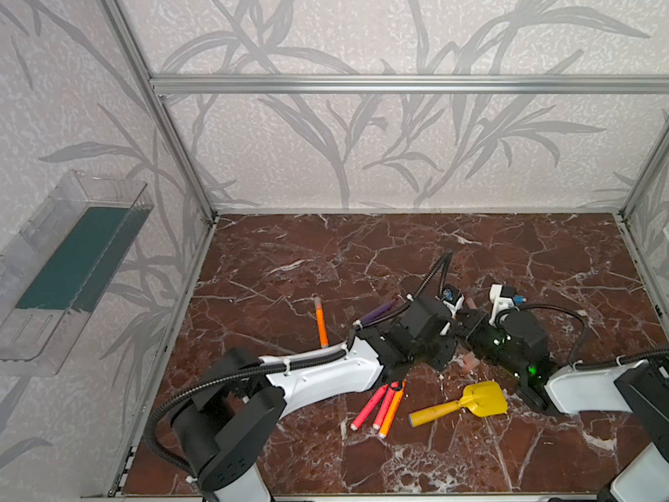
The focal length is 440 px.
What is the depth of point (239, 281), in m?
1.092
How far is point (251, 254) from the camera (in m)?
1.148
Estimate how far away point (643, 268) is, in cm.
116.1
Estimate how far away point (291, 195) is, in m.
1.241
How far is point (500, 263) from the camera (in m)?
1.129
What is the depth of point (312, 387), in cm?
51.9
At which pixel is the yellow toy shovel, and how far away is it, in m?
(485, 398), 0.890 m
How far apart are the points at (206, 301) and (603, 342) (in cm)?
92.7
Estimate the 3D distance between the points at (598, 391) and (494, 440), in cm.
32.8
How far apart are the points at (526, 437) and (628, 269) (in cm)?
53.6
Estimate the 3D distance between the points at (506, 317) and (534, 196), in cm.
62.3
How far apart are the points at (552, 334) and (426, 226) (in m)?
0.433
